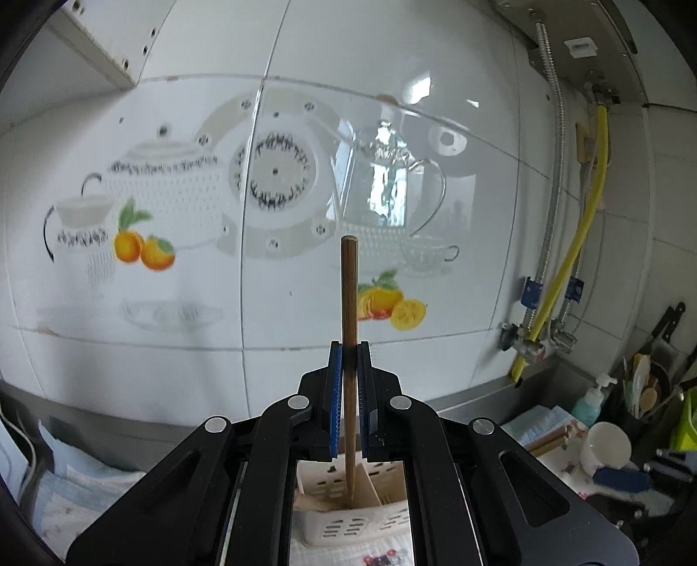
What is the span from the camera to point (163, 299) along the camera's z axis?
196 mm

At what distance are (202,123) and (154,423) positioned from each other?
0.321 m

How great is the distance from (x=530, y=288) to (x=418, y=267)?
0.658ft

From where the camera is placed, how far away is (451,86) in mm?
231

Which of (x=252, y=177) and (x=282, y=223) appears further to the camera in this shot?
(x=282, y=223)

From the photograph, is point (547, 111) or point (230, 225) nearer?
point (230, 225)

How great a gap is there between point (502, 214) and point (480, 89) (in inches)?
6.63

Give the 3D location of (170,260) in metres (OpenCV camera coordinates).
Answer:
(-0.154, -0.018, 0.191)

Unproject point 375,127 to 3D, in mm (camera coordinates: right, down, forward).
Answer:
(22, -143, 220)

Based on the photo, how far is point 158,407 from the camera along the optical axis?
0.716ft

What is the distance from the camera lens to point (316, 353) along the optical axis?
0.265 metres

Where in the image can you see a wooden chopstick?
[348, 300]

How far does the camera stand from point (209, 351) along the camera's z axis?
8.87 inches

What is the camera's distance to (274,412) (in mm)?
72

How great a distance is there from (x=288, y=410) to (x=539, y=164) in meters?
0.448

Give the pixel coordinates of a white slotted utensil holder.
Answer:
(344, 527)

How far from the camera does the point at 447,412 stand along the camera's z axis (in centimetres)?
34.3

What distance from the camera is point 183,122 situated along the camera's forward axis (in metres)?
0.161

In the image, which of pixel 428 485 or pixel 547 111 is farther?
pixel 547 111
